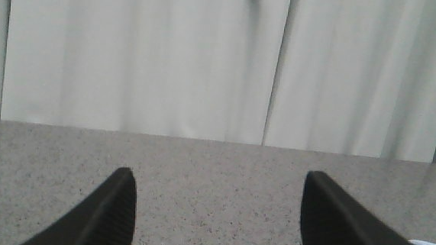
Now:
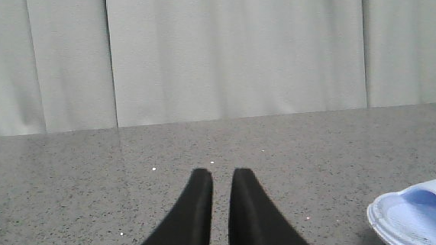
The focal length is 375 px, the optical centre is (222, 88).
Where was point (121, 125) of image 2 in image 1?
[4, 118]
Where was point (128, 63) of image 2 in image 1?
[26, 55]
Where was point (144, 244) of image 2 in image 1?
on the gripper
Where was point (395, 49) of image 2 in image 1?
[298, 99]
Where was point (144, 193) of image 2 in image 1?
[11, 229]
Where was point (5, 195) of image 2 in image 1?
out of view
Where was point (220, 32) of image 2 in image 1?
[138, 44]
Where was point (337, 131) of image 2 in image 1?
[229, 172]
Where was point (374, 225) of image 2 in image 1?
out of view
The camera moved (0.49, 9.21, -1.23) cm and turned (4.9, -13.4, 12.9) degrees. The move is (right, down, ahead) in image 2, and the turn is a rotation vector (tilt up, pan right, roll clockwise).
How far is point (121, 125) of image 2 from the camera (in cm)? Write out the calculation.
In image 1: (4, 118)
Lens distortion: small
Without the rotation = (4, 118) rotated by (-4.9, 13.4, -12.9) degrees = (120, 181)
Shift in y = 181 - 125 = 56 px
Pixels from centre = 181 - 88 = 93 px
Depth = (focal length × move down - pixels from centre × move ahead) / shift = (375 × 9.21 - 93 × (-1.23)) / 56 = (3453.75 - (-114.39)) / 56 = 3568.14 / 56 = 63.7 cm
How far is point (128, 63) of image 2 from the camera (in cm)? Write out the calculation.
In image 1: (26, 55)
Lens distortion: small
Without the rotation = (26, 55) rotated by (-4.9, 13.4, -12.9) degrees = (128, 120)
Shift in y = 120 - 63 = 57 px
Pixels from centre = 120 - 88 = 32 px
Depth = (focal length × move down - pixels from centre × move ahead) / shift = (375 × 9.21 - 32 × (-1.23)) / 57 = (3453.75 - (-39.36)) / 57 = 3493.11 / 57 = 61.3 cm
